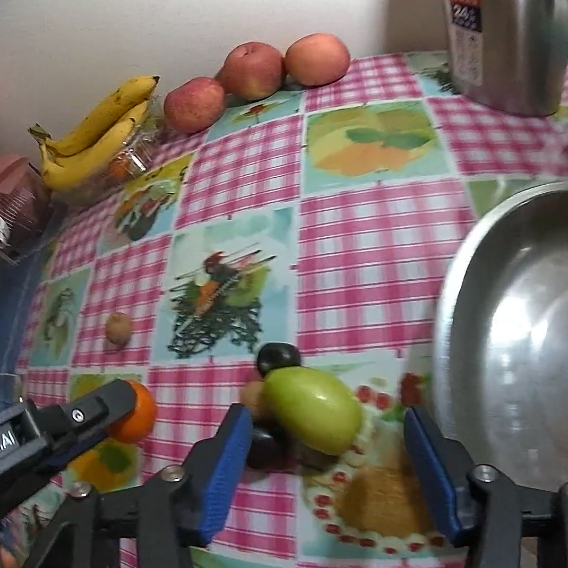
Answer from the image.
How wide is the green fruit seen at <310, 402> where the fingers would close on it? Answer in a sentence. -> The width across the green fruit seen at <310, 402> works out to 0.034 metres.
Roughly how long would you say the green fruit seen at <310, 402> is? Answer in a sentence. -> Along its longest axis, the green fruit seen at <310, 402> measures 0.051 metres.
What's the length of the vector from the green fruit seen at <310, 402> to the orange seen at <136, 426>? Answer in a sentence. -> The segment joining the green fruit seen at <310, 402> and the orange seen at <136, 426> has a length of 0.095 metres.
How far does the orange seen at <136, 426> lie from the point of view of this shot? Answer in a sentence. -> From the lens, the orange seen at <136, 426> is about 0.146 metres away.
